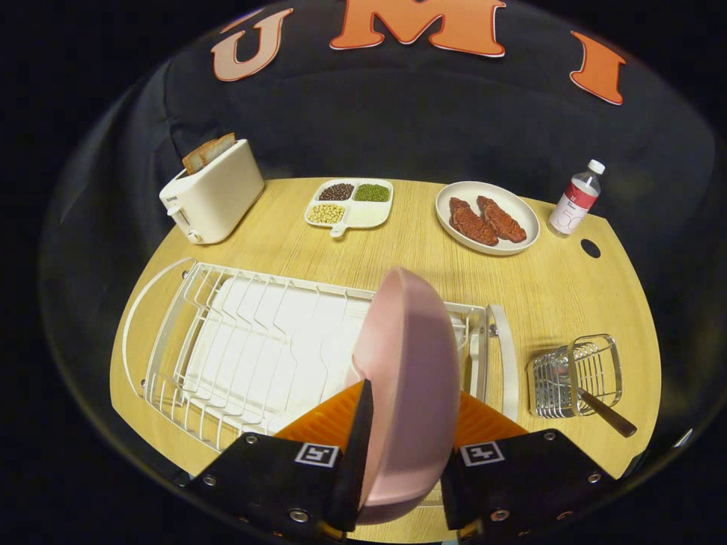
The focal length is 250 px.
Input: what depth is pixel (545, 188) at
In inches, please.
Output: The camera sees pixel (545, 188) at a depth of 17.1in.
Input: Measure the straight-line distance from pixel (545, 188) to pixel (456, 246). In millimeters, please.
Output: The distance from pixel (545, 188) to pixel (456, 246) is 344mm.
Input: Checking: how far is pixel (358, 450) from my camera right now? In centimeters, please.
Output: Relative to the camera, pixel (358, 450) sits at a depth of 6.8cm.
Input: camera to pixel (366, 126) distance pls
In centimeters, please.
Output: In camera coordinates, pixel (366, 126) has a depth of 44.9cm.
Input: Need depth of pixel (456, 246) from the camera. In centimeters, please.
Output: Looking through the camera, pixel (456, 246) is about 35.3cm away.
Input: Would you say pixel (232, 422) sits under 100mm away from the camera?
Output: no
